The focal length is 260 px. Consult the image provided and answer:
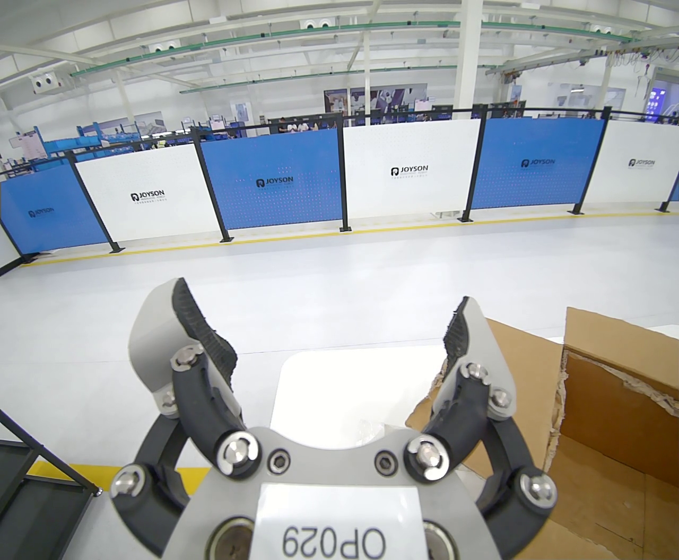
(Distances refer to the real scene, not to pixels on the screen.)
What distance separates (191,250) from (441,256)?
2.529m

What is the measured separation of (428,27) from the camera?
561.2cm

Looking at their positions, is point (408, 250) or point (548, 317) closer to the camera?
point (548, 317)

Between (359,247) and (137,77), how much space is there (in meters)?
9.267

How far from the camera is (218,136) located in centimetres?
249.9

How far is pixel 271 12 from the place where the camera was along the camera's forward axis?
5904mm

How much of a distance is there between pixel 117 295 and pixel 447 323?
2530mm

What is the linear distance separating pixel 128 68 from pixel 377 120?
8762 millimetres

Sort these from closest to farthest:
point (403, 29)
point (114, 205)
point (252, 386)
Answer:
point (252, 386), point (114, 205), point (403, 29)

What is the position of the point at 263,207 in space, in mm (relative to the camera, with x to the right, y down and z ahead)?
(-718, -865, 2769)

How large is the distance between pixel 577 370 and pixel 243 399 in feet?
3.938

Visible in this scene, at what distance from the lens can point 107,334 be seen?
164.8 centimetres

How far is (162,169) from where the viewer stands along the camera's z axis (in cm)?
249.9

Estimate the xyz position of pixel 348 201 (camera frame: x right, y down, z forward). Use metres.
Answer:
(0.213, -0.924, 2.781)

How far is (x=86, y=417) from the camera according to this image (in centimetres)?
114.9

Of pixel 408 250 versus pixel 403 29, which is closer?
pixel 408 250

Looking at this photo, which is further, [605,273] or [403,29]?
[403,29]

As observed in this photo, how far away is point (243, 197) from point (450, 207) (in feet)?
7.550

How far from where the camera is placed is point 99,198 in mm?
2591

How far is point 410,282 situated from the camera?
1.911 metres

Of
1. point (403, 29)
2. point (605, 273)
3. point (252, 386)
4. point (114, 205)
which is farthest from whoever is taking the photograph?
point (403, 29)

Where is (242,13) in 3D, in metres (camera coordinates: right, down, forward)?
(-2.183, -6.810, 5.826)

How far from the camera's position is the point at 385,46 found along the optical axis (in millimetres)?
6883
